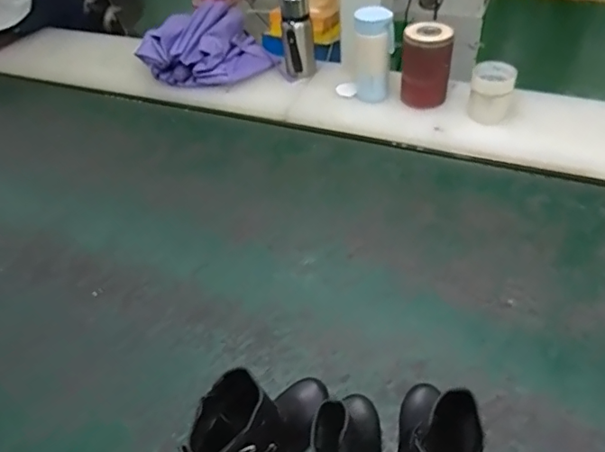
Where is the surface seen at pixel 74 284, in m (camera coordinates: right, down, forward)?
(-0.389, 0.100, 0.875)

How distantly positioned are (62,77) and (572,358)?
1.507 meters

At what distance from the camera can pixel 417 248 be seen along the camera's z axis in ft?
2.804

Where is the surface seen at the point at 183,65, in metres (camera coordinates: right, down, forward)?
(-0.283, -0.384, 1.237)

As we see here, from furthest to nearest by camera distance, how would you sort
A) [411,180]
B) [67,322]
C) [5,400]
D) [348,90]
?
[348,90]
[411,180]
[67,322]
[5,400]

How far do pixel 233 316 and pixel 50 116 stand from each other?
2.860 feet

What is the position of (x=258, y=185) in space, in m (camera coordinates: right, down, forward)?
(-0.090, -0.083, 1.040)

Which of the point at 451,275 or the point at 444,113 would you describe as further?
the point at 444,113

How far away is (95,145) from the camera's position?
1289 mm

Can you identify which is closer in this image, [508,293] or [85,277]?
[508,293]

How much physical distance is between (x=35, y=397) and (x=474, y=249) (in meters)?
0.718

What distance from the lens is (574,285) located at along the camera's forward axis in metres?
0.766

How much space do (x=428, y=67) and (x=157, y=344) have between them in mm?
756

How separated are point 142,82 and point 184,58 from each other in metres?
0.362

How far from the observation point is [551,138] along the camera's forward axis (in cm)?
98.9

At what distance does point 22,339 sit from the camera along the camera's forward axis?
0.823m

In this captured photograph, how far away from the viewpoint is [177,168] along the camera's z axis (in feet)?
3.735

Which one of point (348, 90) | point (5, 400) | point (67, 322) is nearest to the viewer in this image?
point (5, 400)

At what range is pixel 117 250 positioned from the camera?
95.9 cm

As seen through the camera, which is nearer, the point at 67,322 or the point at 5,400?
the point at 5,400

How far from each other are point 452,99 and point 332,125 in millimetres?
277

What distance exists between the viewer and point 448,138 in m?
1.028

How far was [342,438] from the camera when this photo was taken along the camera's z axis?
17.77 inches
